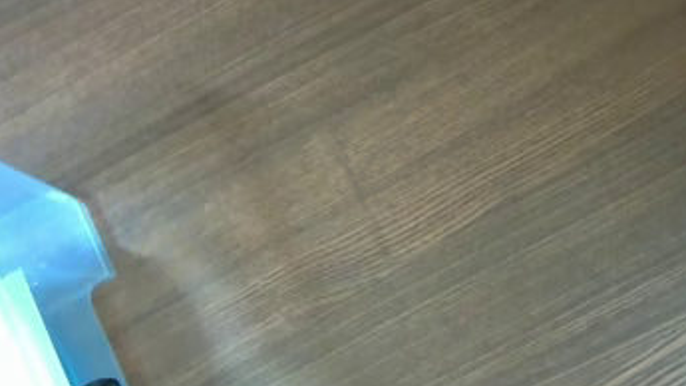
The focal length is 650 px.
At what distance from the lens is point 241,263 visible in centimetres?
41.5

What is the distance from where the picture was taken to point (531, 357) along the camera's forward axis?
0.363 meters

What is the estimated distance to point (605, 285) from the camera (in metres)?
0.360

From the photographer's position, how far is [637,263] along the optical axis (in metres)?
0.358

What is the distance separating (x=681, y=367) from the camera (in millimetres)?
342

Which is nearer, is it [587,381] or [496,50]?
[587,381]

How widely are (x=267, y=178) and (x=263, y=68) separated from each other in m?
0.074

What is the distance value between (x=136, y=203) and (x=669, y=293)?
1.095ft

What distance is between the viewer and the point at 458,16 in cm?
41.3

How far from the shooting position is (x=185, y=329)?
0.415 meters

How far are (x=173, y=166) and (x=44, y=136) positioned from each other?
0.093 meters

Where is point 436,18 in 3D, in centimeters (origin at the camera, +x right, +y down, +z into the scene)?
(6.2, -11.4, 41.6)

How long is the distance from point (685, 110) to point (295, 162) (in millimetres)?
246

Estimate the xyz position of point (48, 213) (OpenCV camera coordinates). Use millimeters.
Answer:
(-165, 12, 402)

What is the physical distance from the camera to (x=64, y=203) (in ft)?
1.404

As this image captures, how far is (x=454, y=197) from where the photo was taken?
0.391m

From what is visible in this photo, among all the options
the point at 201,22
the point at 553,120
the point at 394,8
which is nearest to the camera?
the point at 553,120

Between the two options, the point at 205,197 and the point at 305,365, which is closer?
the point at 305,365

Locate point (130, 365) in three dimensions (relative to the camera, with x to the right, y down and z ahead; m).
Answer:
(-0.125, 0.104, 0.419)

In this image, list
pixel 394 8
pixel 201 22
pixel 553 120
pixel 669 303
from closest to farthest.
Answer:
pixel 669 303, pixel 553 120, pixel 394 8, pixel 201 22

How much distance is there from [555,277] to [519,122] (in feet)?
0.322

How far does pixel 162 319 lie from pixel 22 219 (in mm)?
98
